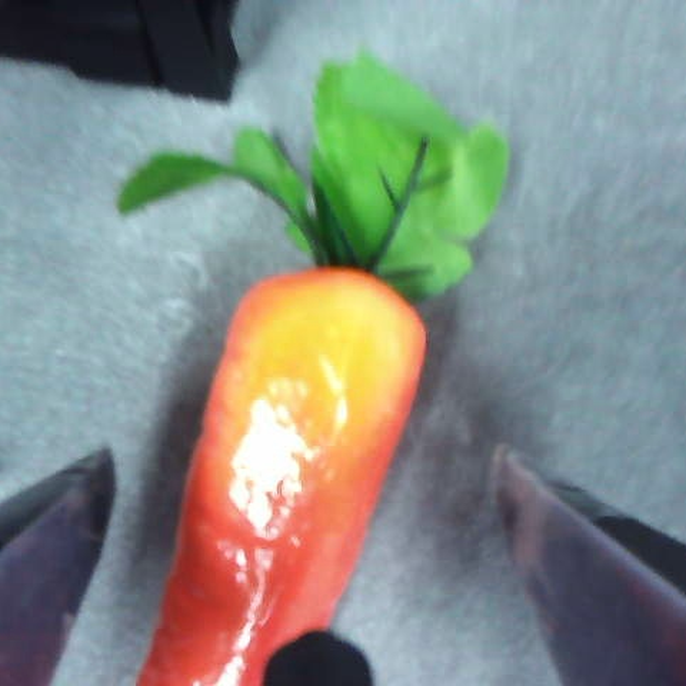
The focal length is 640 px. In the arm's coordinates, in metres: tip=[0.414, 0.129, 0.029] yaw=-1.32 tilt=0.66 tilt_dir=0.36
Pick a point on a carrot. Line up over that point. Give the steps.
Carrot: pixel (296, 473)
Going straight down, the gripper lands at: (306, 465)
Gap right in the image ≈ -0.001 m
Gap up in the image ≈ -0.003 m
Image right, in the arm's axes = (cos(yaw), sin(yaw)) = (cos(-1.32), sin(-1.32)) = (0.248, -0.969)
Image up, in the arm's axes = (-sin(yaw), cos(yaw)) = (0.969, 0.248)
Move = gap right × image right + gap up × image up = -0.001 × (0.248, -0.969) + (-0.003) × (0.969, 0.248) = (-0.003, 0.000) m
New position = tip + move = (0.414, 0.129) + (-0.003, 0.000) = (0.411, 0.129) m
Length of the move = √((-0.003)² + 0.000²) = 0.003 m
Lined up to begin with (within 0.02 m)? 0.003 < 0.02, so yes
